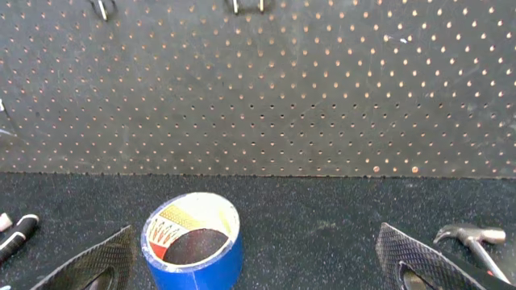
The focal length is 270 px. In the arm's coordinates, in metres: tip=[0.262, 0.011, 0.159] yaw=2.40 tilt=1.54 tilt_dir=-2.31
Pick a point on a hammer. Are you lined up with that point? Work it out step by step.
Hammer: pixel (472, 236)
Where the gripper would land if it went straight down: below the image
Offset right in the image ≈ 0.210 m
Offset up in the image ≈ 0.117 m
Image right, in the arm's axes = (cos(yaw), sin(yaw)) = (cos(2.40), sin(2.40)) = (-0.737, 0.675)
Image up, in the arm's axes = (-sin(yaw), cos(yaw)) = (-0.675, -0.737)
Move = offset right × image right + offset up × image up = 0.210 × (-0.737, 0.675) + 0.117 × (-0.675, -0.737) = (-0.234, 0.056) m
New position = tip + move = (0.262, 0.011) + (-0.234, 0.056) = (0.028, 0.067) m
Distance to move = √((-0.234)² + 0.056²) = 0.241 m
Lined up (within 0.02 m)? 0.241 ≥ 0.02, so no
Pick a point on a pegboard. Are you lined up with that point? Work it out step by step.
Pegboard: pixel (258, 96)
Where the gripper would land if it went straight down: below the image
Offset right in the image ≈ -0.004 m
Offset up in the image ≈ 0.247 m
Image right, in the arm's axes = (cos(yaw), sin(yaw)) = (cos(2.40), sin(2.40)) = (-0.737, 0.675)
Image up, in the arm's axes = (-sin(yaw), cos(yaw)) = (-0.675, -0.737)
Move = offset right × image right + offset up × image up = -0.004 × (-0.737, 0.675) + 0.247 × (-0.675, -0.737) = (-0.164, -0.185) m
New position = tip + move = (0.262, 0.011) + (-0.164, -0.185) = (0.098, -0.174) m
Distance to move = √((-0.164)² + (-0.185)²) = 0.247 m
Lined up (within 0.02 m)? 0.247 ≥ 0.02, so no
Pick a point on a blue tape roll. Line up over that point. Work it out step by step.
Blue tape roll: pixel (193, 270)
Where the gripper would land if it went straight down: below the image
Offset right in the image ≈ -0.053 m
Offset up in the image ≈ 0.055 m
Image right, in the arm's axes = (cos(yaw), sin(yaw)) = (cos(2.40), sin(2.40)) = (-0.737, 0.675)
Image up, in the arm's axes = (-sin(yaw), cos(yaw)) = (-0.675, -0.737)
Move = offset right × image right + offset up × image up = -0.053 × (-0.737, 0.675) + 0.055 × (-0.675, -0.737) = (0.002, -0.076) m
New position = tip + move = (0.262, 0.011) + (0.002, -0.076) = (0.264, -0.065) m
Distance to move = √(0.002² + (-0.076)²) = 0.076 m
Already lined up (within 0.02 m)? 0.076 ≥ 0.02, so no
